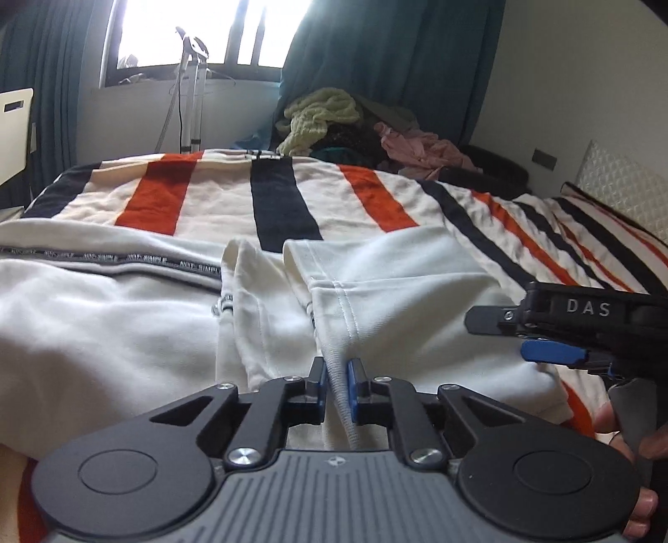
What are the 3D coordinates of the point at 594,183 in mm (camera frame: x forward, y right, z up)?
(1146, 1350, 568)

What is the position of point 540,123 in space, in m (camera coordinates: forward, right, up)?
(1.451, 1.282, 1.062)

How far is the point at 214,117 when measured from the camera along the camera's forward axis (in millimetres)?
1436

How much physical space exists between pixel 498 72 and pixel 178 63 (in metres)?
2.136

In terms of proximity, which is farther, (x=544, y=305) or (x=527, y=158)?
(x=527, y=158)

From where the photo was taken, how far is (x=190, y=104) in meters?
1.244

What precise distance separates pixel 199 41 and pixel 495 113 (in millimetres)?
1966

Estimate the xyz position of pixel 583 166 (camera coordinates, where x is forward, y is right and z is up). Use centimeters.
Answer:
(119.4, 133.4, 67.7)

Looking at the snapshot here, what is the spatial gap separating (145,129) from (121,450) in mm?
1862

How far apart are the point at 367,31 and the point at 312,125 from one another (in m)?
0.811

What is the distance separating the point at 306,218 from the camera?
0.501 metres

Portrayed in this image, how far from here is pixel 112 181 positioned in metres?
0.441

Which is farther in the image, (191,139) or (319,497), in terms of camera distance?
(191,139)

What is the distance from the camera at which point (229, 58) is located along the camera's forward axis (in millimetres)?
1387

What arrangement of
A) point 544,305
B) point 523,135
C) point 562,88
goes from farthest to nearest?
point 523,135
point 562,88
point 544,305

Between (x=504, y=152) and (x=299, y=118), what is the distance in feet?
4.657

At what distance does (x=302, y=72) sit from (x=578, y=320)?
5.798 feet

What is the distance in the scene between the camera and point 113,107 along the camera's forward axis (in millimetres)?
1154

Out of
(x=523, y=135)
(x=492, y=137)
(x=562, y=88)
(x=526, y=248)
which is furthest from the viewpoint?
(x=492, y=137)

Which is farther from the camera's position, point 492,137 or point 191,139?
point 492,137

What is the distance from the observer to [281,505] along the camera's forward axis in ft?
0.153

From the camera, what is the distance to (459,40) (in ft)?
5.053

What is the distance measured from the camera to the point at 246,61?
4.692 ft
